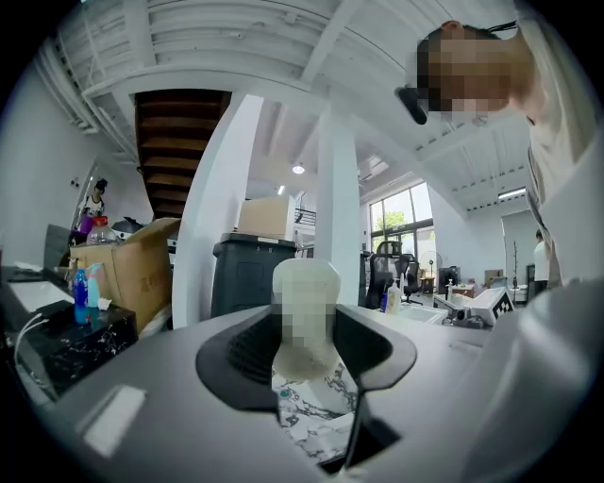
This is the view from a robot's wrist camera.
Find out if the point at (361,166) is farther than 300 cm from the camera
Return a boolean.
true
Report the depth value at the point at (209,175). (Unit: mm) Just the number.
743
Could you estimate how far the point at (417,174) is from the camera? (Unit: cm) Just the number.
175.7
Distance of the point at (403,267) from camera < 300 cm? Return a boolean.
true
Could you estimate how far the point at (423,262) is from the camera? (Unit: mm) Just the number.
4120
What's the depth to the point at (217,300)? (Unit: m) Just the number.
0.728
